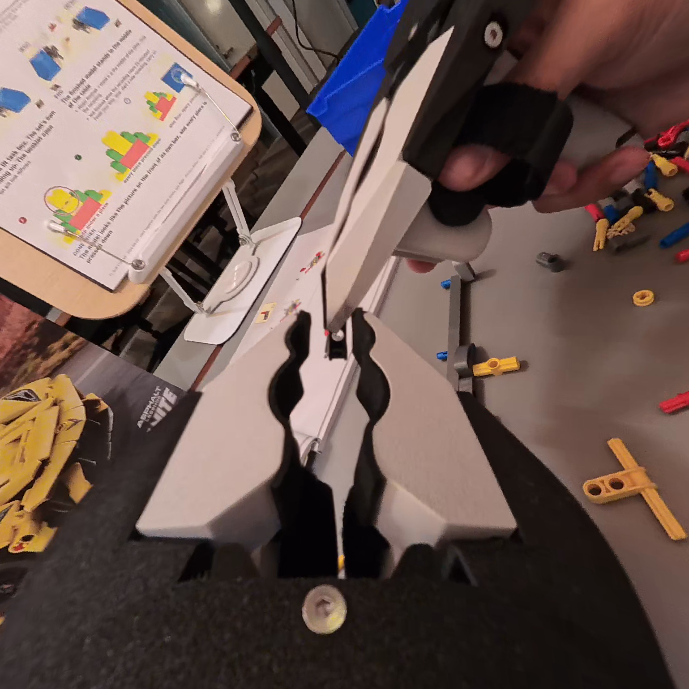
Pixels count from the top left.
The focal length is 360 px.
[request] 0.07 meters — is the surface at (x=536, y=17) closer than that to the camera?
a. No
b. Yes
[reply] a.
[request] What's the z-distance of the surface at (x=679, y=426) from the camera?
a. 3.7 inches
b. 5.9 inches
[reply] b.
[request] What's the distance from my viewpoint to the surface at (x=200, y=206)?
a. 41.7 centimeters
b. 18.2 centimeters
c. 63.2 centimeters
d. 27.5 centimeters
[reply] a.
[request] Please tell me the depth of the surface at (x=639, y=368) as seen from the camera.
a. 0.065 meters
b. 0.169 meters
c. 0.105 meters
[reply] b.
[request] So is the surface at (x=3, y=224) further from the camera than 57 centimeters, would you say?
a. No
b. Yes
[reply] a.
